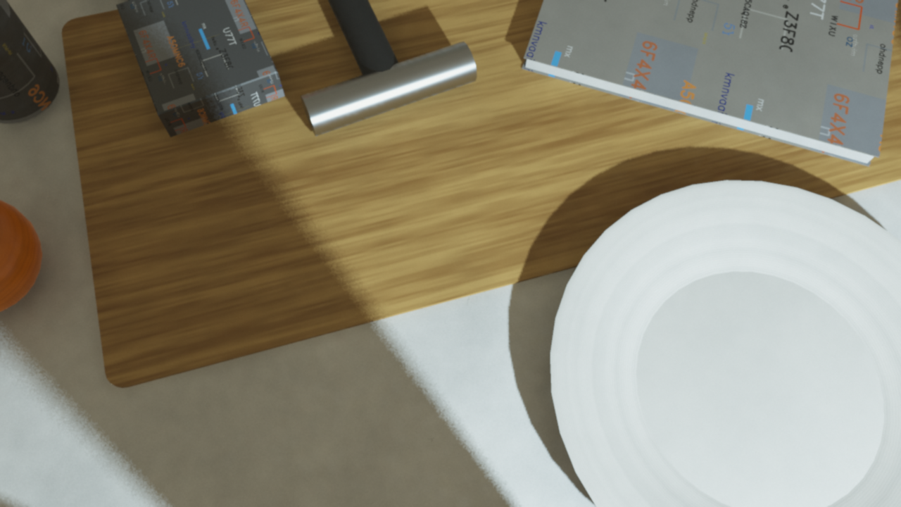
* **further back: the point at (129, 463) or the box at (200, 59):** The box at (200, 59)
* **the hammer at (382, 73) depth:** 19.2 inches
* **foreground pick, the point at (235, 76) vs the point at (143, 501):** The point at (143, 501)
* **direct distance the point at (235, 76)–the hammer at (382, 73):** 3.6 inches
